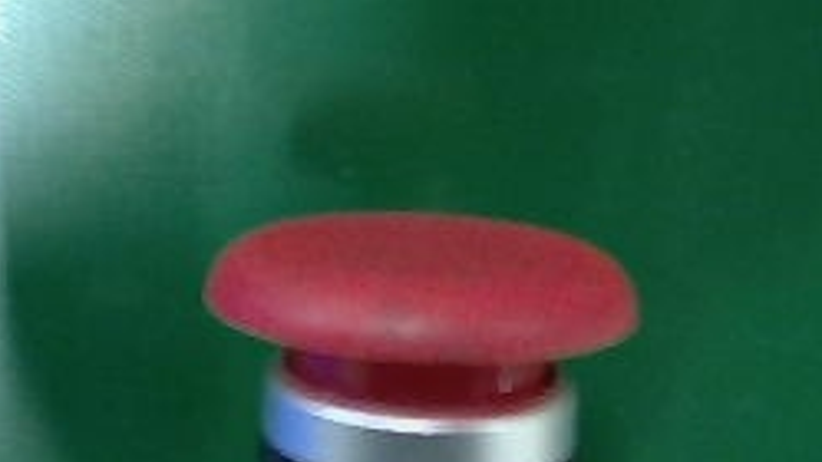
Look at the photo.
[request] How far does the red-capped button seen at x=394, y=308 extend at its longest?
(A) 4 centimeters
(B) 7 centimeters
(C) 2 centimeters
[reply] A
